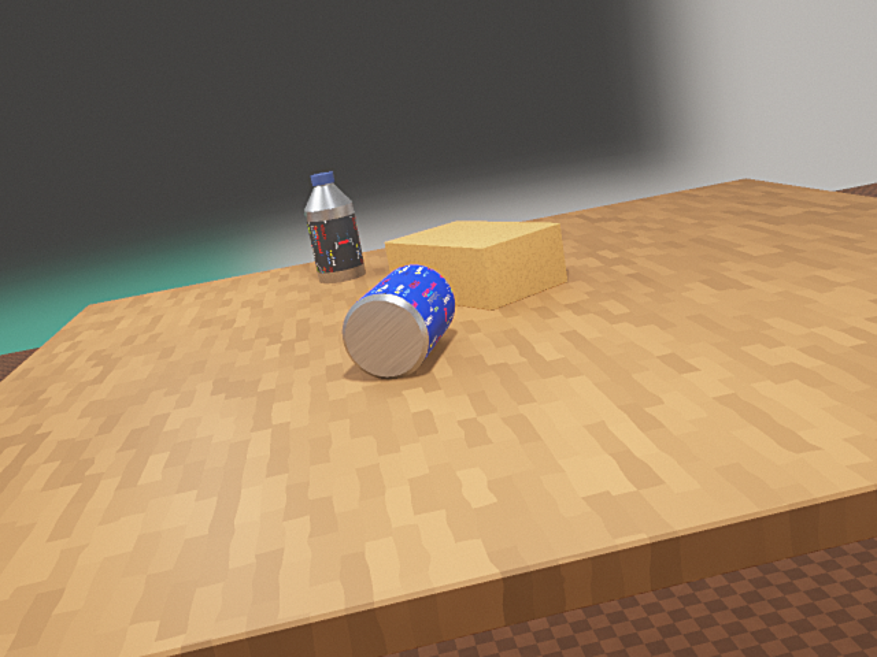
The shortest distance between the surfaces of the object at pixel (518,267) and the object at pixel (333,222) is 0.15 metres.
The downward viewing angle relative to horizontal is 16°.
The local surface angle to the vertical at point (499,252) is 0°.
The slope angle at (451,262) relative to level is 90°.
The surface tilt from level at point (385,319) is 90°.
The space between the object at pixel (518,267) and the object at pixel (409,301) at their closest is 0.08 metres.
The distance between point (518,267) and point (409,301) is 0.22 metres.
